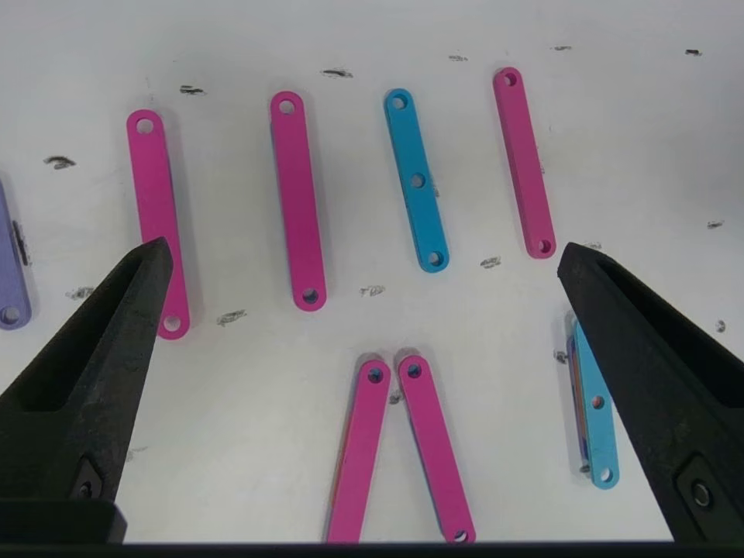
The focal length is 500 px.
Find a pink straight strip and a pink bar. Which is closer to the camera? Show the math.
Pink straight strip: at (508, 82), depth: about 33.8 cm
Pink bar: at (291, 144), depth: about 29.7 cm
Depths: 29.7 < 33.8
Closer: pink bar
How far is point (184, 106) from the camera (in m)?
0.298
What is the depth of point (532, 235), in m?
0.332
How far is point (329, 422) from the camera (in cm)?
31.1
